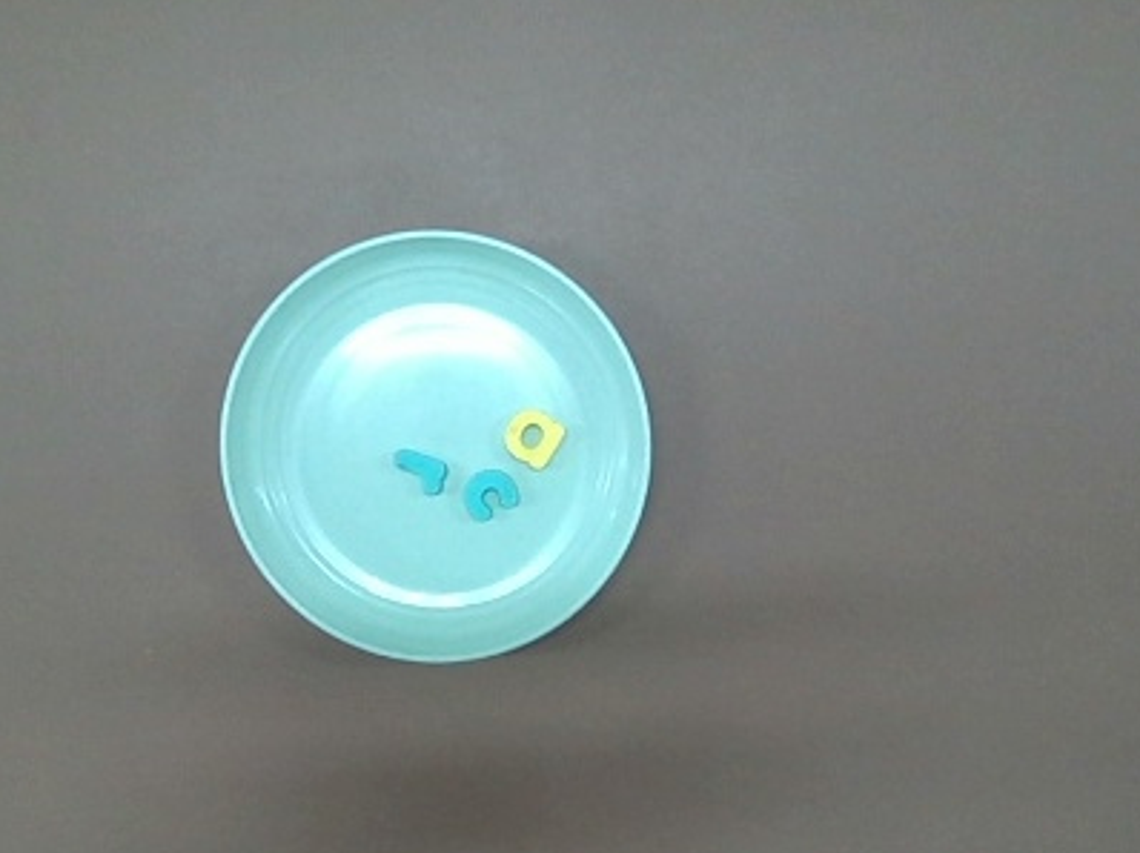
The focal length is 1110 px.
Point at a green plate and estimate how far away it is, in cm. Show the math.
Position in the image: (408, 502)
Edges: (221, 446), (648, 446)
Size in the image = 648 - 221 = 427 px
Real size ~ 19.6 cm
Depth = focal length * real size / size in the image = 1110 * 19.6 / 427 = 51.0 cm
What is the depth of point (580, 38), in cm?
49.9
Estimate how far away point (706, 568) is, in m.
0.54
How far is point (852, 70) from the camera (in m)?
0.50
